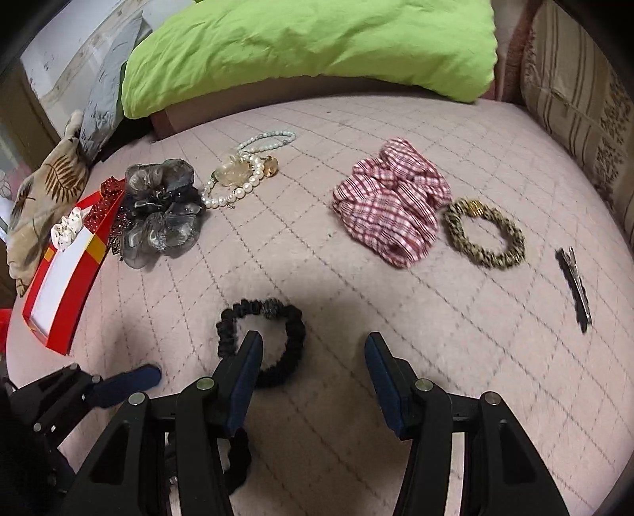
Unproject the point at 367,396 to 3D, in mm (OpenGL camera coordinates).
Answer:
(27, -61, -109)

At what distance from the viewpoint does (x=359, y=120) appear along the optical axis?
24.9 centimetres

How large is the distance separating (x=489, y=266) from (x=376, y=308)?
0.083m

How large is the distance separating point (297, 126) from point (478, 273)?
10.54 inches

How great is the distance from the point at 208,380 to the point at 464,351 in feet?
0.403

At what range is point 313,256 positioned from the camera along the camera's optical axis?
0.526 feet

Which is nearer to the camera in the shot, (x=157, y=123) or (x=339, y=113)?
(x=339, y=113)

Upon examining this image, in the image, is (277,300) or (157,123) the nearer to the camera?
(277,300)

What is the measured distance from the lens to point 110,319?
17.2 cm

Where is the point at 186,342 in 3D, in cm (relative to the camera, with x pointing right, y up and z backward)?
(-8.5, -4.6, -14.5)

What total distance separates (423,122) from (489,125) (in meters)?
0.106

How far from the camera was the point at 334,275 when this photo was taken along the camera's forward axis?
15.0 cm

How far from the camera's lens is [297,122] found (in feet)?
0.910

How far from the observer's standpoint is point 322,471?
9.1 centimetres

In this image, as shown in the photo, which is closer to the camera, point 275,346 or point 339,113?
point 275,346

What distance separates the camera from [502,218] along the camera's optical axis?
13.7cm

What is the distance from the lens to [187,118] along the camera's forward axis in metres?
0.412
